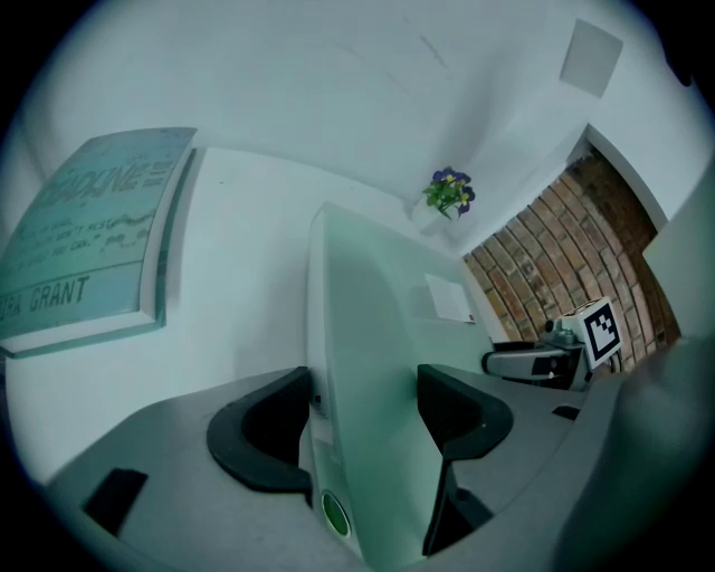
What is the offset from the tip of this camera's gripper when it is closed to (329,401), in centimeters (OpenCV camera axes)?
(-2.2, -0.1, -4.4)

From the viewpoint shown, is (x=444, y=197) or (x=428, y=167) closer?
(x=444, y=197)

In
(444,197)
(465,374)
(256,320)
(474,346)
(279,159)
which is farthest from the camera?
(444,197)

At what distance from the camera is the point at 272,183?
18.6cm

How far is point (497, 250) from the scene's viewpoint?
55.1 cm

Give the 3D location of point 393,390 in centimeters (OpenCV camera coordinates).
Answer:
(1.8, 5.8, 8.2)

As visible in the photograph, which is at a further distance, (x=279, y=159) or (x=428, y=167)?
(x=428, y=167)

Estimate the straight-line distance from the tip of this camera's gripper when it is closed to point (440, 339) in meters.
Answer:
0.054

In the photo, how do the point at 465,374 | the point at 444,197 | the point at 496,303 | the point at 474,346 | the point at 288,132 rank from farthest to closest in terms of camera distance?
the point at 496,303, the point at 444,197, the point at 288,132, the point at 474,346, the point at 465,374

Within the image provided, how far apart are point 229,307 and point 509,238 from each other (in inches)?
31.52

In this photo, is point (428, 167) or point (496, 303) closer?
point (428, 167)

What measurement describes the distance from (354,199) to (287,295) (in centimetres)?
22.1

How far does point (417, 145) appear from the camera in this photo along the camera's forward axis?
30.5cm

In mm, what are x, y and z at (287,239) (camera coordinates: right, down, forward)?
(-73, -45, 159)

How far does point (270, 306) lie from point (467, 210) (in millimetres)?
380

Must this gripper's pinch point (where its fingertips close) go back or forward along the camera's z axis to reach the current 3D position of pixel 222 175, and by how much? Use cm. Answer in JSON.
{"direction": "forward", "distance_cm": 3.7}

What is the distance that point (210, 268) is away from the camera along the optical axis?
104mm

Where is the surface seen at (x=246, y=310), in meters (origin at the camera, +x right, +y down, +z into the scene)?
(-0.083, 0.019, 0.109)

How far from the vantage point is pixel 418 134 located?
28.1cm

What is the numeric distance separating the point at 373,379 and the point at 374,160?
383 mm

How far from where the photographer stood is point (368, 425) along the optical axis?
67mm

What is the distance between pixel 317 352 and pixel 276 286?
76mm

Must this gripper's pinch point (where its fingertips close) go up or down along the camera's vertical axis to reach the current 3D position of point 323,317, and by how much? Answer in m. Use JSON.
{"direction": "up", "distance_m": 0.036}

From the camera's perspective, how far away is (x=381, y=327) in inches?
3.88

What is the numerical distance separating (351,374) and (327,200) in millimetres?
233

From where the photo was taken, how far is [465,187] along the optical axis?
27.8 cm

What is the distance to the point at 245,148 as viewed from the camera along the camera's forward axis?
186 millimetres
